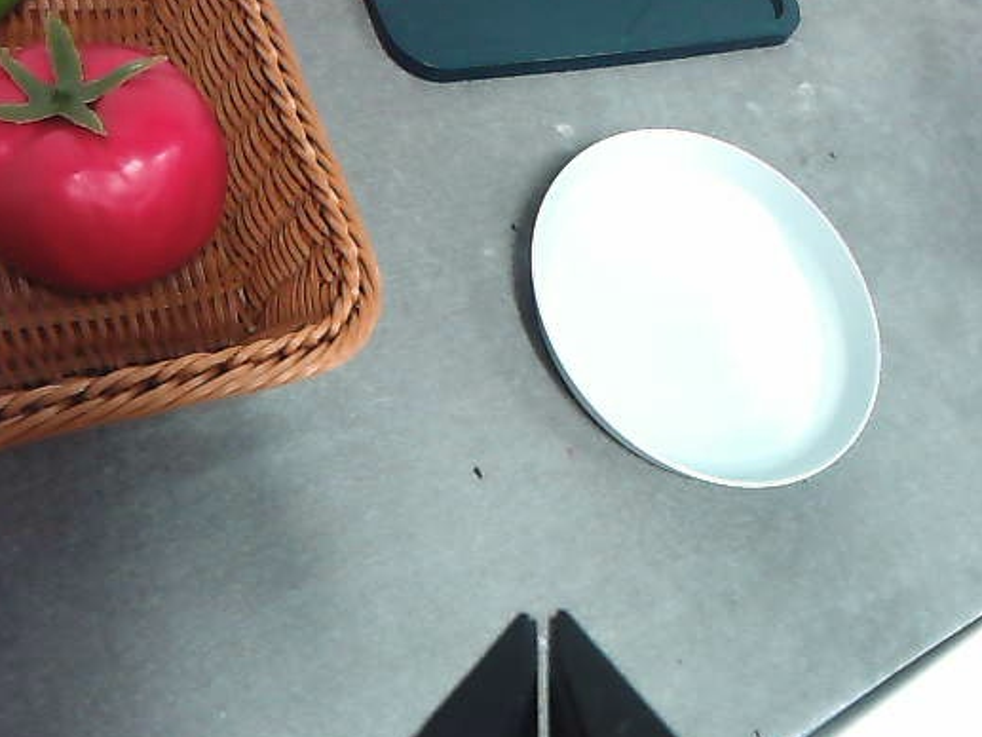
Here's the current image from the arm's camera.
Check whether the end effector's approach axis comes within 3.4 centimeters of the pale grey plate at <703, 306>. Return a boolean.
False
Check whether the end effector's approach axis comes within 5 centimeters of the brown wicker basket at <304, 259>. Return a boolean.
False
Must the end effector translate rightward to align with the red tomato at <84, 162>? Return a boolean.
False
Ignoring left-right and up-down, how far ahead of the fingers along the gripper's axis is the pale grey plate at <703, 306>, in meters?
0.31 meters ahead.
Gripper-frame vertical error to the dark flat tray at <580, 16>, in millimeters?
It's 116 millimeters up in the gripper's frame.
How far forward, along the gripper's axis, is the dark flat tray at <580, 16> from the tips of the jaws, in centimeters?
40 centimeters.
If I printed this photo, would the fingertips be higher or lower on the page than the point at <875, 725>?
In the photo, the fingertips appear higher than the point at <875, 725>.
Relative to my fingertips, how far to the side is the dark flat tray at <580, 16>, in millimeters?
Estimate: 18 millimeters right.
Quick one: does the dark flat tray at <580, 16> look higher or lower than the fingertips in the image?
In the image, the dark flat tray at <580, 16> appears higher than the fingertips.
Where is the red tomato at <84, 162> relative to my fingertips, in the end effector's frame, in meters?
Go 0.14 meters left, 0.06 meters up and 0.16 meters forward.
